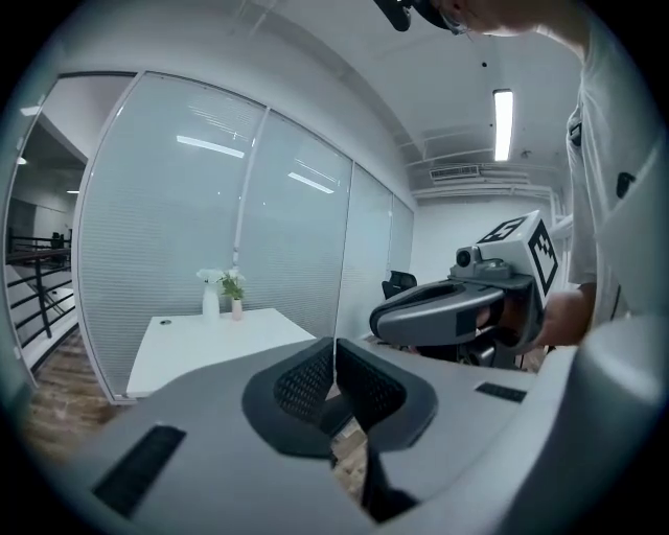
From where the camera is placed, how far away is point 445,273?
277.3cm

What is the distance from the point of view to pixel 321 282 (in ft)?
5.06
